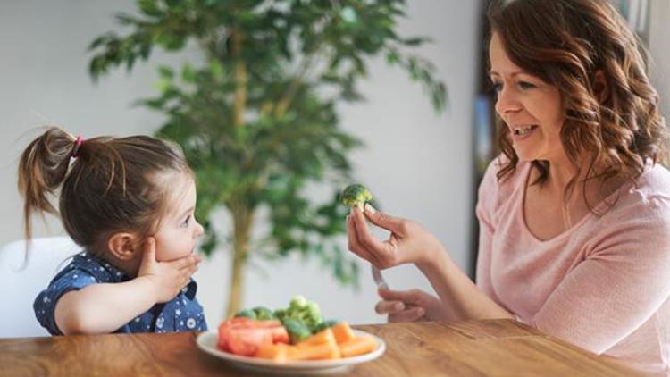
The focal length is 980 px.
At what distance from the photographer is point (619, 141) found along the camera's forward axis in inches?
70.6

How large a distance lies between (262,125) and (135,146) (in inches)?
65.0

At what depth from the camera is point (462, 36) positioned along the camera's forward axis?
3.81 m

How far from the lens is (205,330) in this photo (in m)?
1.78

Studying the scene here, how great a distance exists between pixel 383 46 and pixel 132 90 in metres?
0.91

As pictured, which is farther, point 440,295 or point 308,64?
point 308,64

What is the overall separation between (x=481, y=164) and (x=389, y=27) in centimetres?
74

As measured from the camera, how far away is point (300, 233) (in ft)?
11.6

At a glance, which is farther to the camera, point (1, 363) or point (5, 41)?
point (5, 41)

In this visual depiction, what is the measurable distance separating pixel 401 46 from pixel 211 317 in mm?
1227

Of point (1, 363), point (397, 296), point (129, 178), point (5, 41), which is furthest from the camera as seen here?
point (5, 41)

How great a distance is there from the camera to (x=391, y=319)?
6.70 feet

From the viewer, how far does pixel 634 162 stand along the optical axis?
1817mm

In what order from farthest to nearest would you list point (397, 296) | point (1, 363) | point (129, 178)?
point (397, 296) > point (129, 178) > point (1, 363)

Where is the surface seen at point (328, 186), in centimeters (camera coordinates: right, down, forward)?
(-3, -1, 371)

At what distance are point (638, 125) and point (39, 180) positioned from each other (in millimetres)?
1092

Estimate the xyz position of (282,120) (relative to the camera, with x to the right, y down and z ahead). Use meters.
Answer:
(-0.18, -0.23, 3.36)

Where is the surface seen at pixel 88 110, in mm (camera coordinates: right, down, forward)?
(-863, -274, 3447)

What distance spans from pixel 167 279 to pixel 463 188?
2.42 metres

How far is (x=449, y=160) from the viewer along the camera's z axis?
3.86m

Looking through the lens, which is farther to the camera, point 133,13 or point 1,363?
point 133,13

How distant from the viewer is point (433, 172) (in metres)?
3.86

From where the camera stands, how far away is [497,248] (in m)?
2.06
